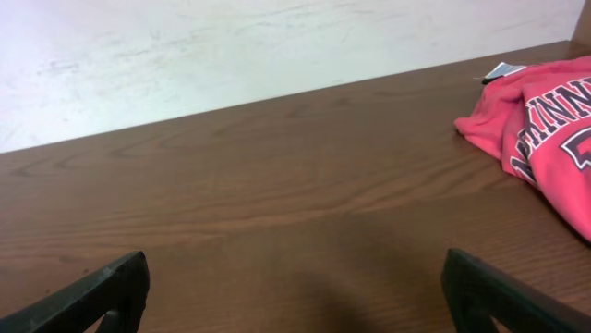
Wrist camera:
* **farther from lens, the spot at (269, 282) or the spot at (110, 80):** The spot at (110, 80).
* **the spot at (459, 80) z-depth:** 527 mm.
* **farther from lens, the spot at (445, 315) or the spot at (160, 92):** The spot at (160, 92).
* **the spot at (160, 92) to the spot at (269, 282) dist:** 476 mm.
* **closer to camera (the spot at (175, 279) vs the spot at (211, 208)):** The spot at (175, 279).
